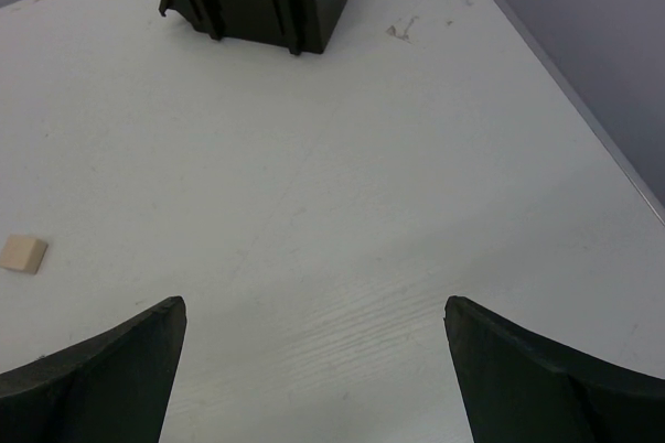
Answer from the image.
<question>For the next grasp on the small pale tan block at (23, 250), shift left or shift right?</question>
<answer>left</answer>
<question>how much further forward from the gripper tips to the small pale tan block at (23, 250)
Report lengths in m.</question>
<answer>0.148</answer>
